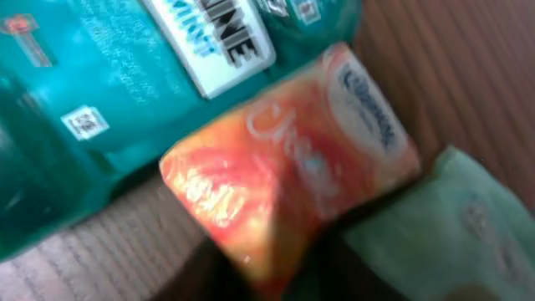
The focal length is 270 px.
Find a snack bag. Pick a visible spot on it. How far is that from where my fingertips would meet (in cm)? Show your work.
Where the fingertips would meet: pixel (264, 249), depth ≈ 9.5 cm
Snack bag: pixel (309, 151), depth ≈ 8.4 cm
Ahead = object depth - fingertip depth = 8.4 - 9.5 = -1.1 cm
Right of the fingertips ≈ 1.4 cm
Down from the fingertips ≈ -3.4 cm
Distance = √(ahead² + right² + down²) = √((-1.1)² + 1.4² + (-3.4)²) = 3.8 cm
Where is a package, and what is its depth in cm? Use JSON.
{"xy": [446, 245], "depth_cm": 10.5}
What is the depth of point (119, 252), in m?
0.094
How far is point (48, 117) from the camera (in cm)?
6.6
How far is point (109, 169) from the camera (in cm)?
7.8
